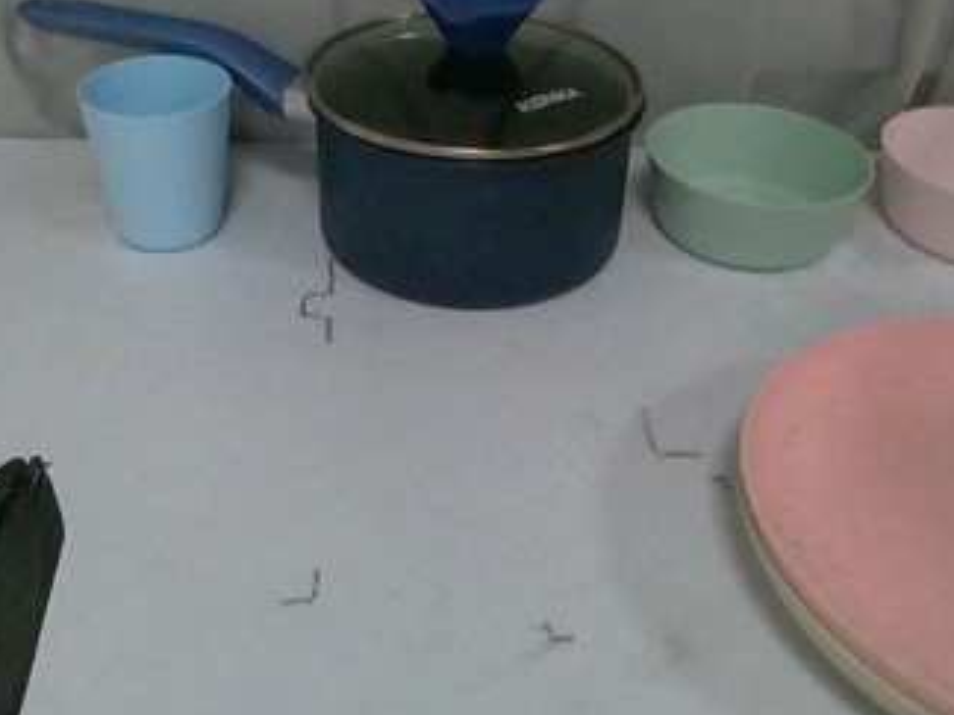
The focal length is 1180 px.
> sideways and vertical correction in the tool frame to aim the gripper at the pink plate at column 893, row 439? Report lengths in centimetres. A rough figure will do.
right: 19 centimetres, down: 25 centimetres
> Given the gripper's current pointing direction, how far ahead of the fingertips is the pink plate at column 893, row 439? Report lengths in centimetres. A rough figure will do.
29 centimetres
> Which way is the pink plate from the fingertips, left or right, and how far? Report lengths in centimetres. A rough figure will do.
right: 19 centimetres
